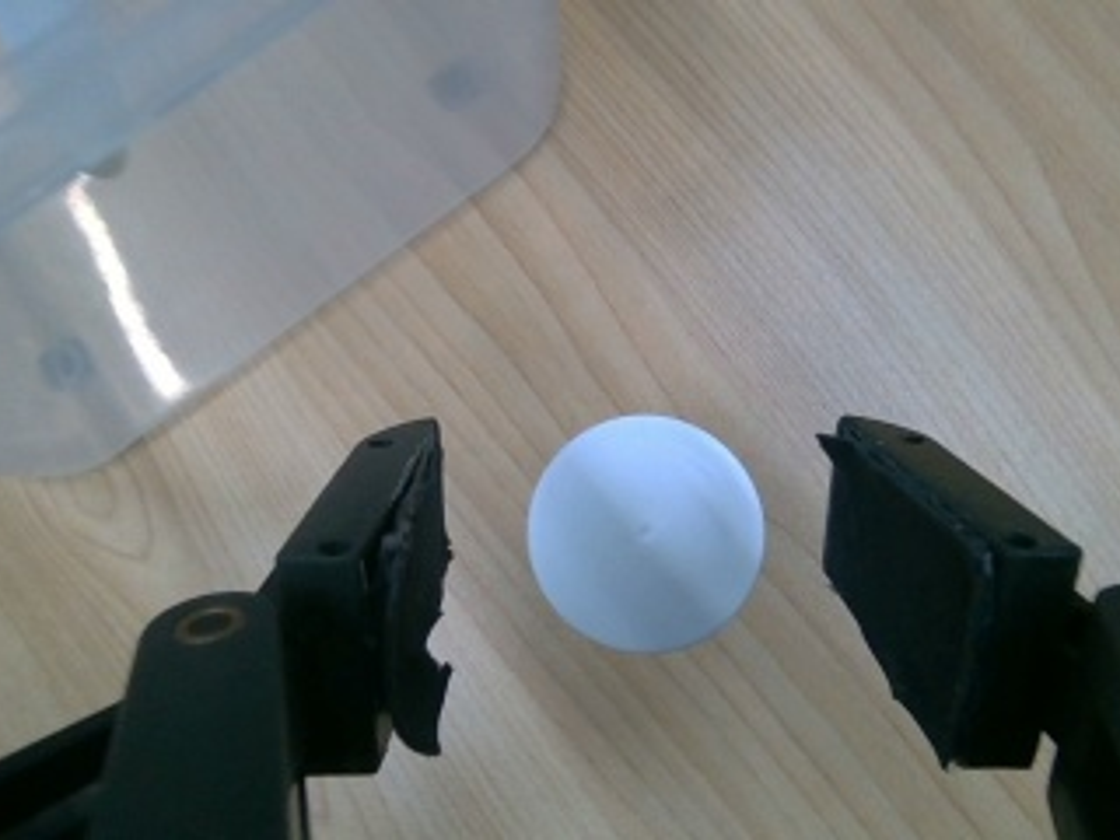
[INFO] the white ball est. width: 0.039 m
